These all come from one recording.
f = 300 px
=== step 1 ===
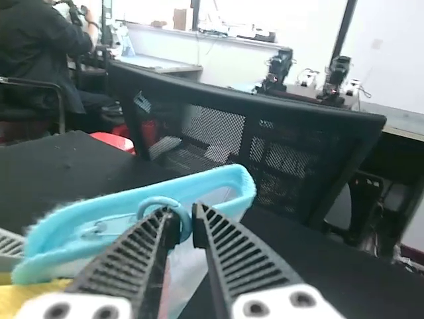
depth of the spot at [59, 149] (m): 0.64
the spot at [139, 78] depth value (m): 0.54
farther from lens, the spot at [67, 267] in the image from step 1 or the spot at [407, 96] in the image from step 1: spot at [407, 96] in the image from step 1
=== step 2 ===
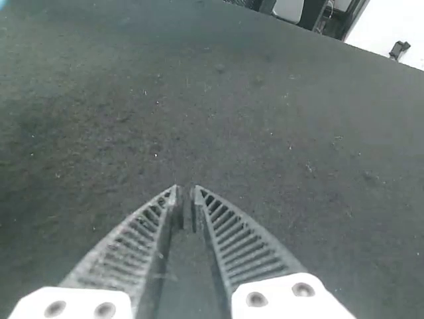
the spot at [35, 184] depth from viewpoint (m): 0.23
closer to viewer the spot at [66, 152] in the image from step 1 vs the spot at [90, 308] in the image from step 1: spot at [90, 308] in the image from step 1
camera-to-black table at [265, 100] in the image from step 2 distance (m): 0.34
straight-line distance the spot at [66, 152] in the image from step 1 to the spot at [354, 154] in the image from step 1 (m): 0.55
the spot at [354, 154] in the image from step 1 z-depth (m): 0.45
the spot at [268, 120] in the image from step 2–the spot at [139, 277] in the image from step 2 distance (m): 0.25
